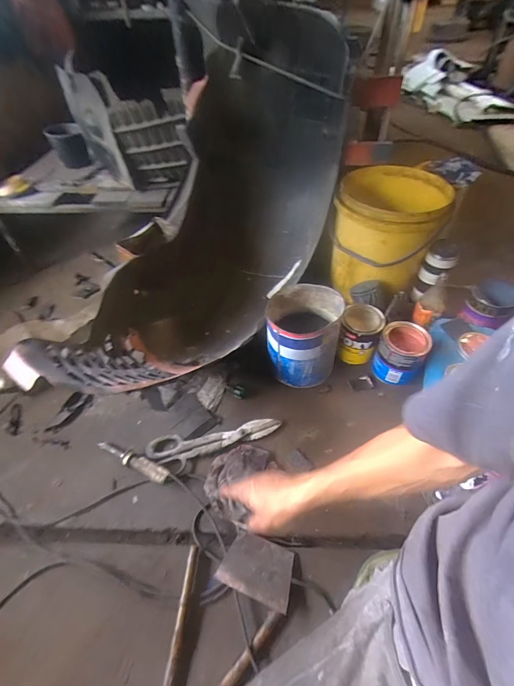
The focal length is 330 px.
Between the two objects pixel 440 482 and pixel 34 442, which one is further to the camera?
pixel 34 442

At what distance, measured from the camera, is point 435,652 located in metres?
0.284

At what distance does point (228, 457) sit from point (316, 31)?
81.5 cm

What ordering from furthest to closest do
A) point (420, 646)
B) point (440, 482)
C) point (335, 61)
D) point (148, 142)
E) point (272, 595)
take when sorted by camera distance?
point (148, 142)
point (335, 61)
point (272, 595)
point (440, 482)
point (420, 646)

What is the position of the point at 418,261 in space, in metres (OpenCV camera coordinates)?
(0.416, -0.210, 0.852)

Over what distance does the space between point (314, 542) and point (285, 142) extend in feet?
3.090

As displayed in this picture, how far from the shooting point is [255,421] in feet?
2.408

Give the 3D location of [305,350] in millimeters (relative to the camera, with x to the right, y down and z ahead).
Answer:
(103, 15, 695)

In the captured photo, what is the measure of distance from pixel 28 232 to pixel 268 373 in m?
0.914

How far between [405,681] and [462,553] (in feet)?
0.389

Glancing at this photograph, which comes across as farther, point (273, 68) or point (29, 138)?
point (29, 138)

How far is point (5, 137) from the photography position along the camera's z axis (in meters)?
1.581

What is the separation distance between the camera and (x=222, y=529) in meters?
0.606

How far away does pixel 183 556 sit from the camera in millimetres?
596

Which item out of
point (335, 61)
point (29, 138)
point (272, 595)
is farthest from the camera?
point (29, 138)

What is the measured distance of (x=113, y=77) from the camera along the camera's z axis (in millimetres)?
1904

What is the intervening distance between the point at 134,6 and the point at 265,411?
238.7 centimetres

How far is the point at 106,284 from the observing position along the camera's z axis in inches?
28.52

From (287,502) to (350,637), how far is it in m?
0.156

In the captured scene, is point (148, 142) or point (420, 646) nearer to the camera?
point (420, 646)

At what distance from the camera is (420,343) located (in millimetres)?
754

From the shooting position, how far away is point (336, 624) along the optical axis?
36.9 cm

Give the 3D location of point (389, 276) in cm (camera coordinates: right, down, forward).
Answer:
(35.8, -17.9, 89.0)
